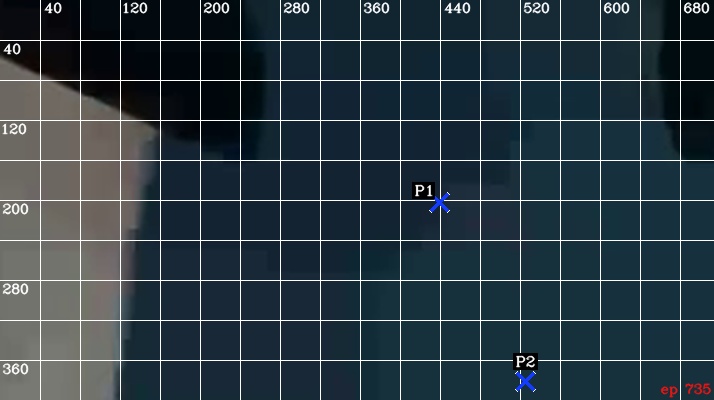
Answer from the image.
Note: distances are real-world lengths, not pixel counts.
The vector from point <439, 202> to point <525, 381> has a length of 3.7 centimetres.
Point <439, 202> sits 16.8 centimetres from the camera.
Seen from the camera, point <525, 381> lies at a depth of 16.2 centimetres.
